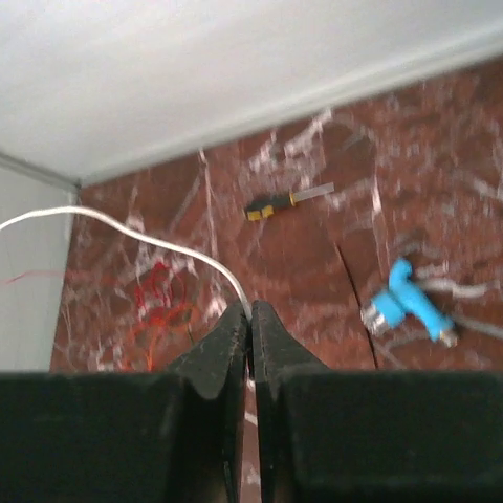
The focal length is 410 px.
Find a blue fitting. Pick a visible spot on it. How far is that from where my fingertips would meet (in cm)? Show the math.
Where the fingertips would meet: at (238, 304), depth: about 14.9 cm
Blue fitting: at (409, 293), depth: about 45.6 cm
Forward = object depth - fingertip depth = 45.6 - 14.9 = 30.7 cm
Right of the fingertips: about 17.8 cm
Down from the fingertips: about 2.6 cm
Straight-line distance = sqrt(forward^2 + right^2 + down^2) = sqrt(30.7^2 + 17.8^2 + 2.6^2) = 35.6 cm
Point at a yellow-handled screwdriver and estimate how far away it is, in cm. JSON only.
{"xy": [264, 206], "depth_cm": 61.2}
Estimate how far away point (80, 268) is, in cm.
90.4
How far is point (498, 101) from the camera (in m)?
0.467
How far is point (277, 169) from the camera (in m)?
0.637
